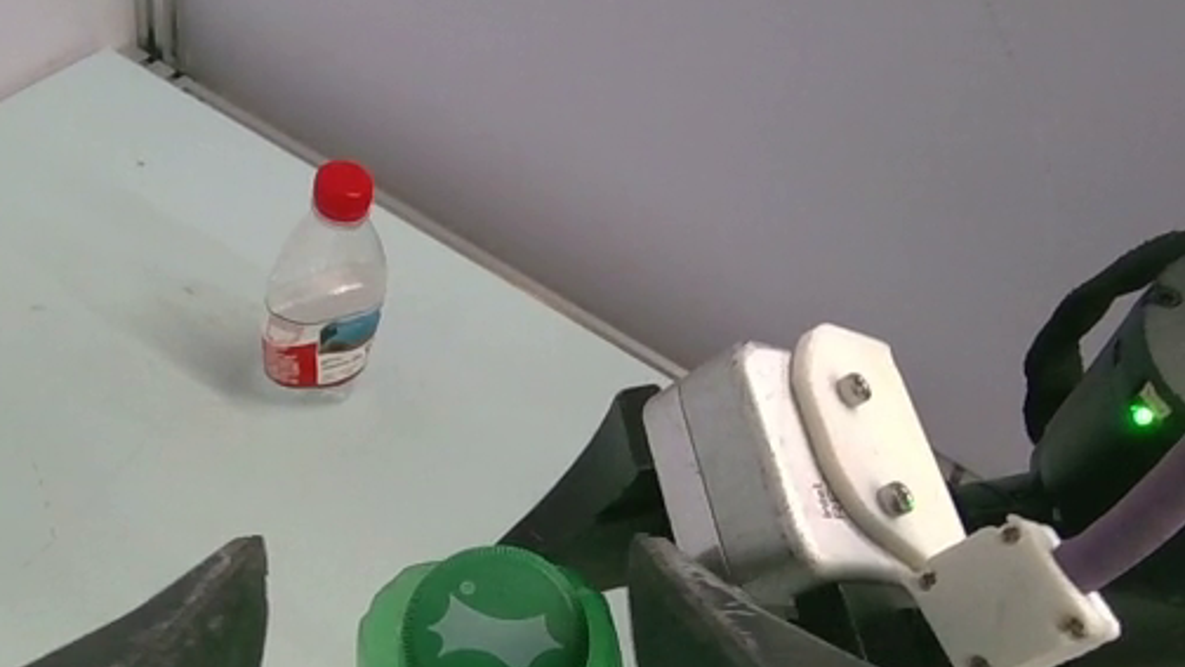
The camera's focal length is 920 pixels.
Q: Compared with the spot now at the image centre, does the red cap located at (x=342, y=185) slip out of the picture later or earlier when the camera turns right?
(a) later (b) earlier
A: (b) earlier
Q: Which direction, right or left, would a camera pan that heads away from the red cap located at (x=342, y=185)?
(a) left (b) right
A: (b) right
